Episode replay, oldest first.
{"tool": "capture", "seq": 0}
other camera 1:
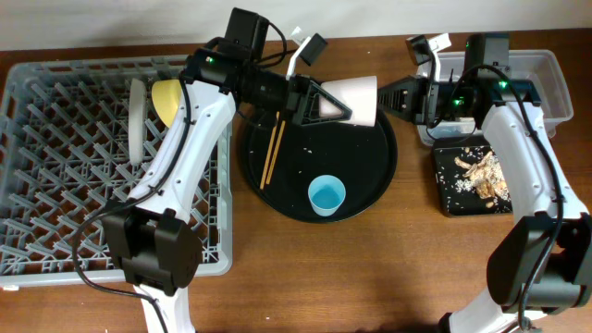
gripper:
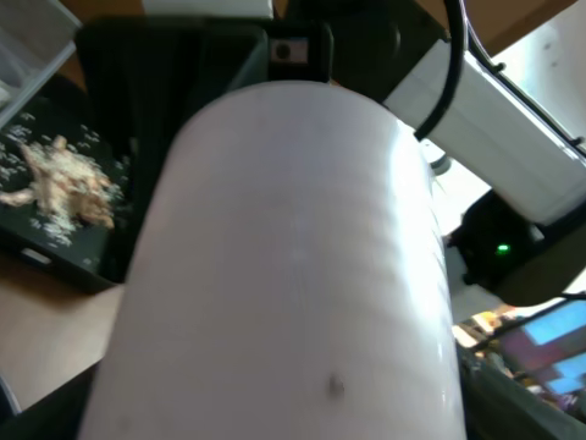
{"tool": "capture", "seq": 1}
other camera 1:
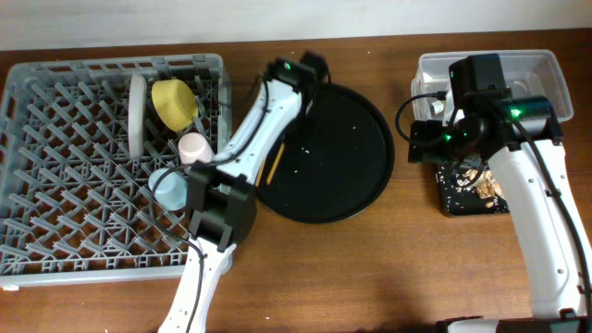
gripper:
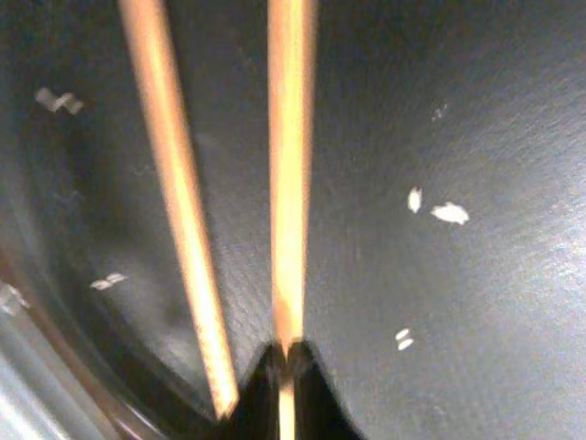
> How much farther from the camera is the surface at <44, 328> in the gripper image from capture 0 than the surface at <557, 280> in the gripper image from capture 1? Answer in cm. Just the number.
22.9
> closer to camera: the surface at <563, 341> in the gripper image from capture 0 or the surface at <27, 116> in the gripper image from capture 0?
surface at <27, 116> in the gripper image from capture 0
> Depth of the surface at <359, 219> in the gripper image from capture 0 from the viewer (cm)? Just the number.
7.6
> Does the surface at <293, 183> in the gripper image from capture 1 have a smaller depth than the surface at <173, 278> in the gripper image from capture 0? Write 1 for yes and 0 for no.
0
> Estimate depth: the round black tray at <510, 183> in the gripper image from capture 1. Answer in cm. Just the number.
13.6
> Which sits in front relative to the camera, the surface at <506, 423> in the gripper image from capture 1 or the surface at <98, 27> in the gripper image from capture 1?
surface at <98, 27> in the gripper image from capture 1
